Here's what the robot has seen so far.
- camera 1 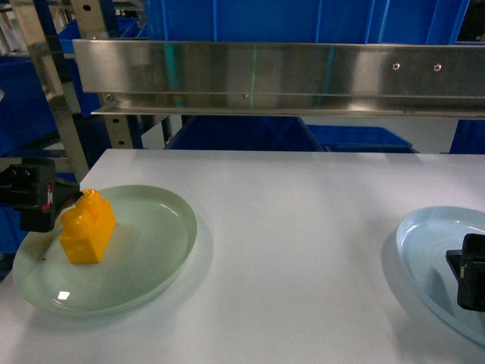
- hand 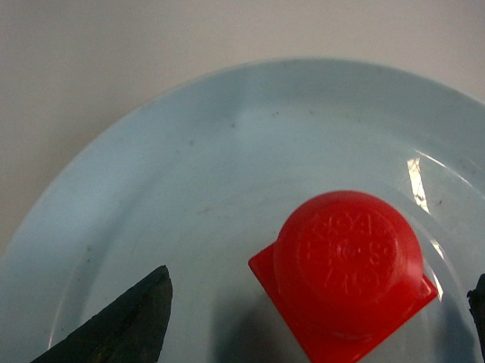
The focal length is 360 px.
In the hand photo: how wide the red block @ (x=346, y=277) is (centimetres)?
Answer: I'd estimate 3.6 centimeters.
